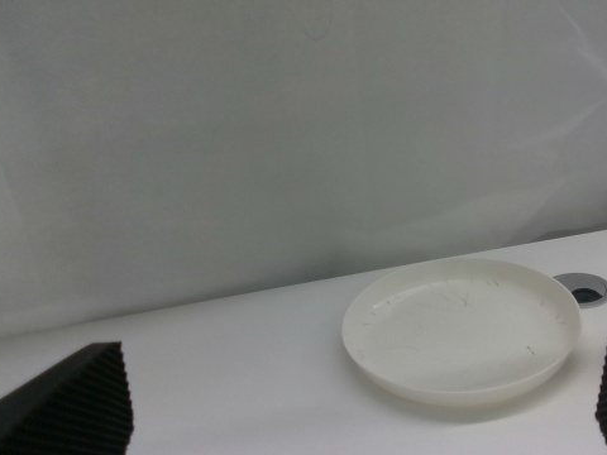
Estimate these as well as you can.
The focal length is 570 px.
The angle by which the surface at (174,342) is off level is 0°.
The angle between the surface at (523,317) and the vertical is 82°.
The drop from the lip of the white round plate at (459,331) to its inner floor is 1.5 centimeters.
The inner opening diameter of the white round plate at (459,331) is 17.7 centimeters.
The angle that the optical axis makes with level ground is 21°.
